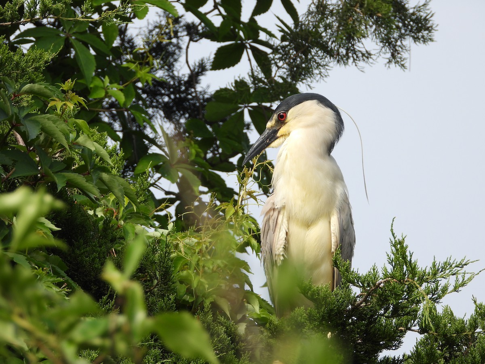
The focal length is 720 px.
At what distance from the camera does the black-crowned night heron appear (m)? Digits only. 1.27
Which is nearer to us in this shot, the point at <266, 235> or the point at <84, 263>? point at <84, 263>
What's the spatial distance between the green leaf at <39, 32> and the point at <230, 259> (m)? Digits only. 0.55
closer one? the green leaf at <39, 32> / the point at <265, 66> green leaf at <39, 32>
What is the distance between the black-crowned night heron at <305, 196> and the point at <84, 263>, measured point to point (m)? Digits only. 0.43
